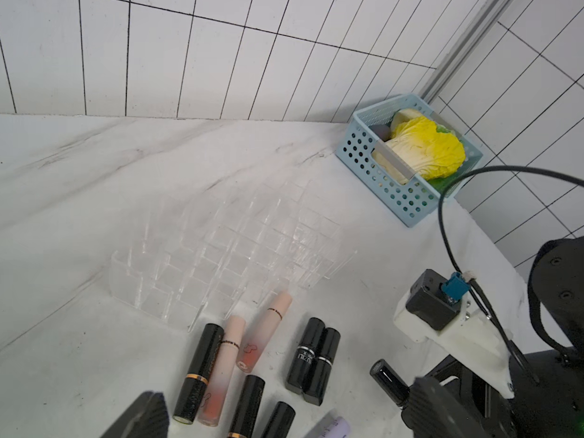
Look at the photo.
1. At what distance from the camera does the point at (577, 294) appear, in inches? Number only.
7.5
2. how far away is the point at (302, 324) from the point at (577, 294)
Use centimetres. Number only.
24.2
